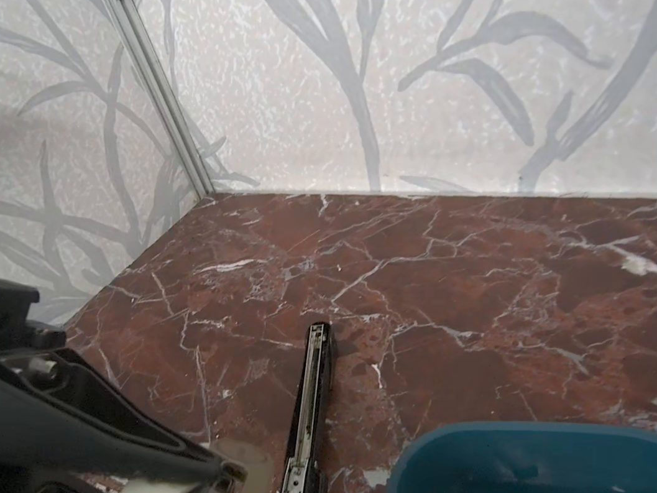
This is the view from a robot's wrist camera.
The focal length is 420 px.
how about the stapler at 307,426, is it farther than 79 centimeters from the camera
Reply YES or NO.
NO
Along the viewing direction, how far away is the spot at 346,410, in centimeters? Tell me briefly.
In this image, the depth of the spot at 346,410 is roughly 37 centimeters.
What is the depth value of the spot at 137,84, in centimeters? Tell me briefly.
From the lens, the spot at 137,84 is about 76 centimeters away.
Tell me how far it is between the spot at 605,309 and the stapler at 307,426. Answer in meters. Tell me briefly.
Measured in 3D, the distance from the spot at 605,309 to the stapler at 307,426 is 0.27 meters.
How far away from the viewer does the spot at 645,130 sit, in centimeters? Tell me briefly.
The spot at 645,130 lies at roughly 50 centimeters from the camera.
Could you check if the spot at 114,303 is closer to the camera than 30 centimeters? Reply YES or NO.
NO
